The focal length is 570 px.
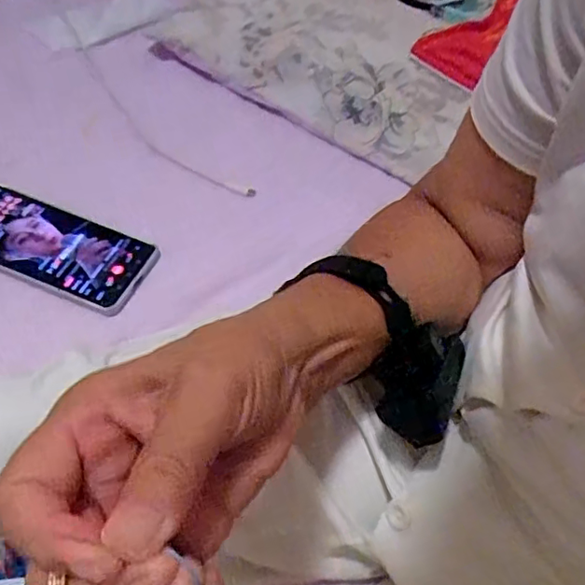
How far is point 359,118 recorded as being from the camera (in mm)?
613

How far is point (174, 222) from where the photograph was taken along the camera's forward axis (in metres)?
0.53

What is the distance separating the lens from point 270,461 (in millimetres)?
217

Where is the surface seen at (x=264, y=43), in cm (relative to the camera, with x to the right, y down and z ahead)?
(-3.1, -27.8, 64.4)

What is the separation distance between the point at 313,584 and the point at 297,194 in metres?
0.35

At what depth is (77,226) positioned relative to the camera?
0.50 meters

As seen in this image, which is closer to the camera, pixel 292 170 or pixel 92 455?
pixel 92 455

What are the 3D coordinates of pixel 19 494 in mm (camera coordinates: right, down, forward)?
(-77, 57, 162)

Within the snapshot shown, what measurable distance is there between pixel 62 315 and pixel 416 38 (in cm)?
47.5

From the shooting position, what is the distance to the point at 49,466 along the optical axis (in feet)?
0.56

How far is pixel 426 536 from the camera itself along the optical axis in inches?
11.92

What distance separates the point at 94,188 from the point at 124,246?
9.2 centimetres

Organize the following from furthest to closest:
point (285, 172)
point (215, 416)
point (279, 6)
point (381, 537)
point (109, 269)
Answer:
point (279, 6)
point (285, 172)
point (109, 269)
point (381, 537)
point (215, 416)

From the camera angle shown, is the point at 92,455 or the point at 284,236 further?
the point at 284,236

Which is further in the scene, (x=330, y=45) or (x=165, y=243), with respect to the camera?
(x=330, y=45)

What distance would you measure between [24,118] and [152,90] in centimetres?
13.1

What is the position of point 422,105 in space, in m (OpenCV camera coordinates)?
(0.138, -0.198, 0.611)

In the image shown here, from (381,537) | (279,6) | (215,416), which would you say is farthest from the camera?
(279,6)

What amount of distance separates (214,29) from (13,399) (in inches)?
19.86

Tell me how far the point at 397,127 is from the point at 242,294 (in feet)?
0.87

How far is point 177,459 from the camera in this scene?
171 millimetres

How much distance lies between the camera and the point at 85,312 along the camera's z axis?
0.45 metres

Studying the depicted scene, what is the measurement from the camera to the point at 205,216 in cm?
53.2
